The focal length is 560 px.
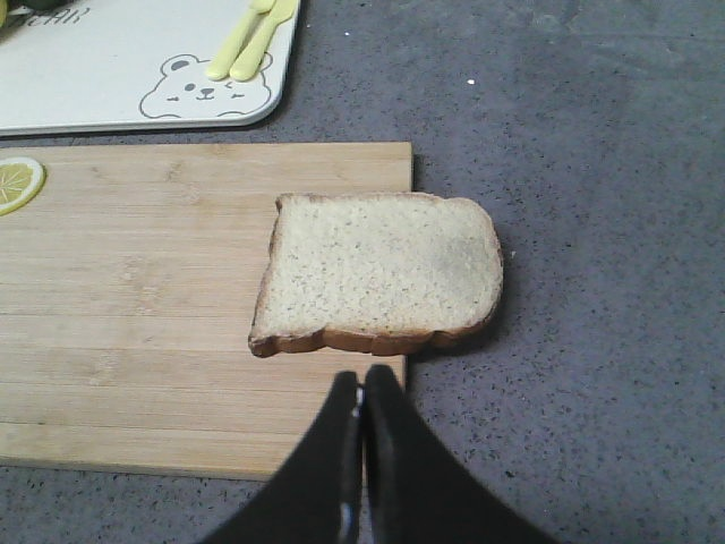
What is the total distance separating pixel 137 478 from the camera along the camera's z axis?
29.0 cm

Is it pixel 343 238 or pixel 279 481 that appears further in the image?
pixel 343 238

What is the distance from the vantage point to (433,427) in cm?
29.3

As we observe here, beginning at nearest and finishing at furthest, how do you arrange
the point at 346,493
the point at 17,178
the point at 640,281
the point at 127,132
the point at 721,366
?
the point at 346,493 → the point at 721,366 → the point at 640,281 → the point at 17,178 → the point at 127,132

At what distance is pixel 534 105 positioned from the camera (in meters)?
0.442

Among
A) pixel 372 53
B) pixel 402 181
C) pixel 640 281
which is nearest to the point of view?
pixel 640 281

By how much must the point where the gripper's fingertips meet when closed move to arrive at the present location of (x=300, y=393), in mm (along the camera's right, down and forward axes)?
(-34, 39, 179)

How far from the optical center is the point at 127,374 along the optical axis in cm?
31.2

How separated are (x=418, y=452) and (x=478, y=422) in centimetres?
22.7

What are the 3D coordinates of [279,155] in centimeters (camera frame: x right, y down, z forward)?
(-5.8, -7.5, 40.8)

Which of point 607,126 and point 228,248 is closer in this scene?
point 228,248

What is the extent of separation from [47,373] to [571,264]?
1.034ft

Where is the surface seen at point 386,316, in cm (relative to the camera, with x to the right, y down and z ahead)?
(1.5, 3.1, 30.1)

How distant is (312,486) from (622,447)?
0.837 feet

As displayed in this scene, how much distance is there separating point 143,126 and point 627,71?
39.5 centimetres

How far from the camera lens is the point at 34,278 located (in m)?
0.358

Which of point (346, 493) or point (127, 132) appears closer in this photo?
point (346, 493)

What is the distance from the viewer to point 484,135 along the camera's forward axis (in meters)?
0.426

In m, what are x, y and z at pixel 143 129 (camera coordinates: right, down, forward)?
(-0.181, -0.108, 0.470)

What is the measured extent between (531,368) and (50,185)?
355 mm

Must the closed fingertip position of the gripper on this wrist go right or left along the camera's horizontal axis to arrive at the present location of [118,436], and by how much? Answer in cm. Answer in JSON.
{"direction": "left", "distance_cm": 12.7}

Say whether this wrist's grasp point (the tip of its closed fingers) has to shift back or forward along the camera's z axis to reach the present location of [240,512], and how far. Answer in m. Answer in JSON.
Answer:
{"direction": "back", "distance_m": 0.049}

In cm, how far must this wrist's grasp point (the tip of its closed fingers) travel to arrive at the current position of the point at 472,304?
19.4

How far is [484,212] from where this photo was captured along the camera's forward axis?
1.106 feet

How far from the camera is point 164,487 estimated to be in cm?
28.7

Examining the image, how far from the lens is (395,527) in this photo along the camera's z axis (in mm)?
64
